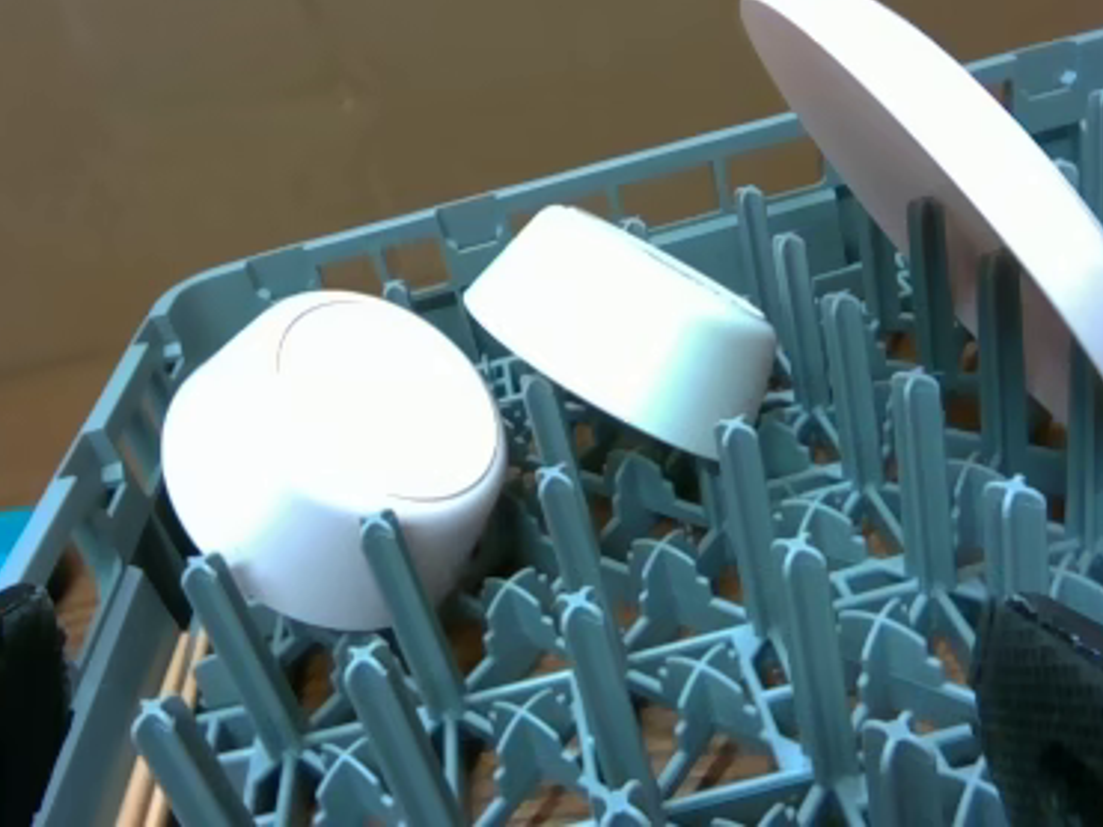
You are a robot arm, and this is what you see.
How wide is the bowls, for grasping purposes? Tell me briefly.
The physical width of the bowls comes out to 10.9 cm.
From where this photo was taken, how far away is the bowls? Tell me briefly.
The depth of the bowls is 29.0 cm.
